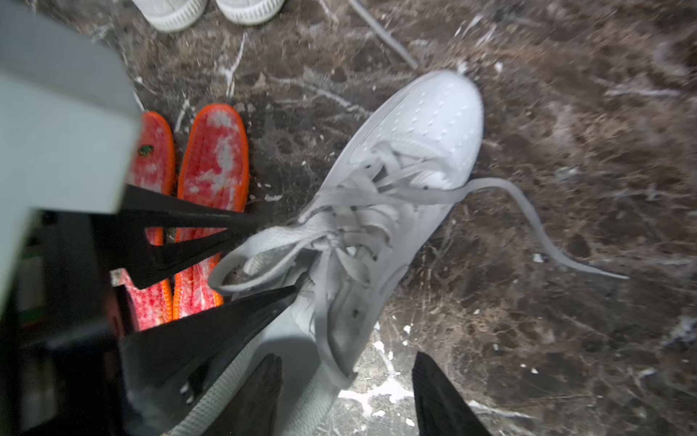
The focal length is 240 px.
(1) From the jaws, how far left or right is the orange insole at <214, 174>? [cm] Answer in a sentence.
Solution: Laterally, the orange insole at <214, 174> lies away from the gripper tips by 13.4 centimeters left.
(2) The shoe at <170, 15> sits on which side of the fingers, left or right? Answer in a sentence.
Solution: Relative to the end effector, the shoe at <170, 15> falls on the left.
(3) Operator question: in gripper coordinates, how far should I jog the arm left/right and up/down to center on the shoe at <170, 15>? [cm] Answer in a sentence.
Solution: The in-plane displacement from the gripper axis to the shoe at <170, 15> amounts to 19.4 centimeters left and 15.9 centimeters up.
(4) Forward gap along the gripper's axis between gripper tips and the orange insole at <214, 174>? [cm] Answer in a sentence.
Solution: The gripper's remaining advance to be level with the orange insole at <214, 174> is 17.8 centimeters.
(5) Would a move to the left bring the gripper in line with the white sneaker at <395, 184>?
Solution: No.
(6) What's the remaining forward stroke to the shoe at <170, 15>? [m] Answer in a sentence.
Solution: Along the tool axis, the shoe at <170, 15> sits beyond the tool tip by 0.270 meters.
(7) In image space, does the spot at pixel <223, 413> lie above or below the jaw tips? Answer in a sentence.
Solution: The spot at pixel <223, 413> appears below the jaw tips in the 2D image.
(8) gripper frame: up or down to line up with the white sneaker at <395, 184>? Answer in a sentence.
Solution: To aim directly at the white sneaker at <395, 184>, the end effector must shift, in its own frame, up.
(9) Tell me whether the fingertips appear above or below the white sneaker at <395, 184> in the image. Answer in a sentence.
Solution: In the image, the fingertips are below the white sneaker at <395, 184>.
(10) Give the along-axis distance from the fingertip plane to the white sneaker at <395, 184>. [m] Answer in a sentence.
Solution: For the fingertips to be even with the white sneaker at <395, 184>, the arm must advance 0.073 meters.
